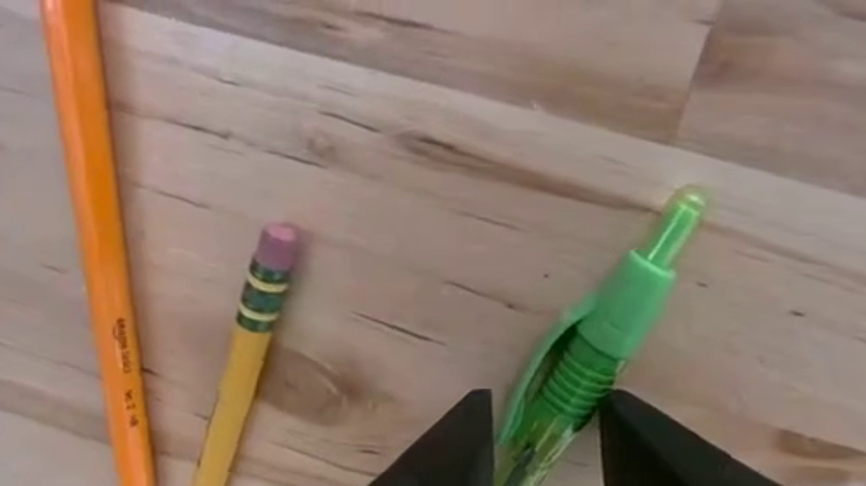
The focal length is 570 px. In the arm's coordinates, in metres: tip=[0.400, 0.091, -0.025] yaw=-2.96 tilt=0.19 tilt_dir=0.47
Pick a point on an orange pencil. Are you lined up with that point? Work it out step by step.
Orange pencil: at (101, 261)
Spot straight below the gripper: (546, 407)
Error right in the picture ~ -0.070 m
Error up in the picture ~ 0.032 m
Picture right, in the arm's axes = (cos(yaw), sin(yaw)) = (cos(-2.96), sin(-2.96)) = (-0.984, -0.181)
Picture up, in the arm's axes = (-sin(yaw), cos(yaw)) = (0.181, -0.984)
Move = error right * picture right + error up * picture up = -0.070 * (-0.984, -0.181) + 0.032 * (0.181, -0.984) = (0.075, -0.019) m
Goal = tip + move = (0.400, 0.091) + (0.075, -0.019) = (0.475, 0.072) m
Distance to move = sqrt(0.075**2 + (-0.019)**2) = 0.077 m
Lined up (within 0.02 m)? 0.077 >= 0.02, so no
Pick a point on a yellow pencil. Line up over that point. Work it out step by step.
Yellow pencil: at (245, 375)
Spot straight below the gripper: (546, 407)
Error right in the picture ~ -0.049 m
Error up in the picture ~ 0.013 m
Picture right, in the arm's axes = (cos(yaw), sin(yaw)) = (cos(-2.96), sin(-2.96)) = (-0.984, -0.181)
Picture up, in the arm's axes = (-sin(yaw), cos(yaw)) = (0.181, -0.984)
Move = error right * picture right + error up * picture up = -0.049 * (-0.984, -0.181) + 0.013 * (0.181, -0.984) = (0.051, -0.004) m
Goal = tip + move = (0.400, 0.091) + (0.051, -0.004) = (0.451, 0.087) m
Distance to move = sqrt(0.051**2 + (-0.004)**2) = 0.051 m
Lined up to begin with (within 0.02 m)? 0.051 >= 0.02, so no
